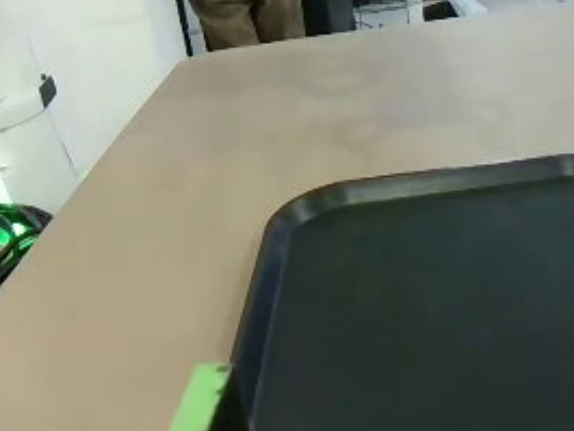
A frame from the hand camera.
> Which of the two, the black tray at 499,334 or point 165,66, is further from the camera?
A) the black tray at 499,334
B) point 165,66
B
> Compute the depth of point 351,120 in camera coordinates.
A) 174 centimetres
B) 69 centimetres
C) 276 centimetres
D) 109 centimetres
B
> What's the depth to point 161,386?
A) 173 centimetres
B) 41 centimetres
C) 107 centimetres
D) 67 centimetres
B
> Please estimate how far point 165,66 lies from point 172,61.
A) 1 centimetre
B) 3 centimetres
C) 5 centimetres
C
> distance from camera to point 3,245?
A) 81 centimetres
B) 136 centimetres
A
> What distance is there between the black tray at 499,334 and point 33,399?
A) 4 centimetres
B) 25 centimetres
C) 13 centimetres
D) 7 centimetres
B
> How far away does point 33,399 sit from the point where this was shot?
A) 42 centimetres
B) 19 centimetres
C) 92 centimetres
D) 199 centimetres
A
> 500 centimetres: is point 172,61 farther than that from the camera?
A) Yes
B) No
B
